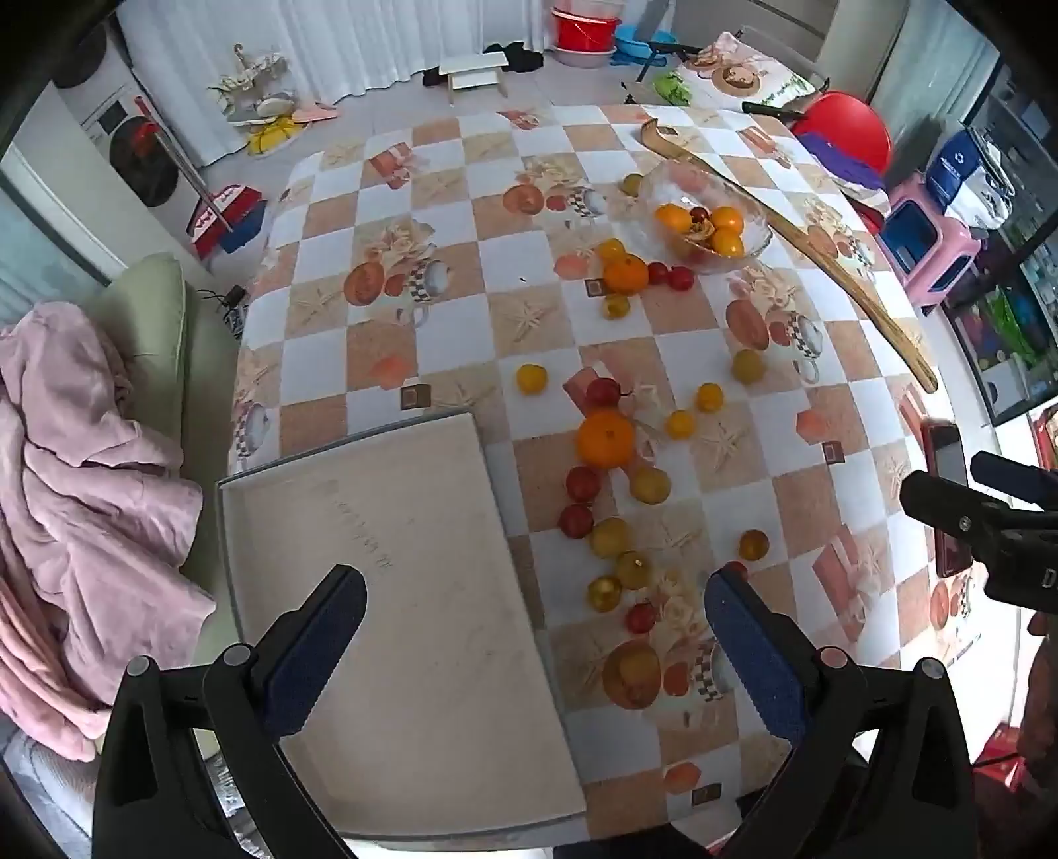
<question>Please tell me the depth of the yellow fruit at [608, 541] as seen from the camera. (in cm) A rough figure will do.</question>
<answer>25cm.</answer>
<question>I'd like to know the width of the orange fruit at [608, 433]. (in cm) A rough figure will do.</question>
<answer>4cm.</answer>
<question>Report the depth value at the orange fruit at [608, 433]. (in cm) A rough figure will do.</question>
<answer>26cm.</answer>
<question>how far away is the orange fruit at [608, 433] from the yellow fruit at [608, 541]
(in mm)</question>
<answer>69mm.</answer>
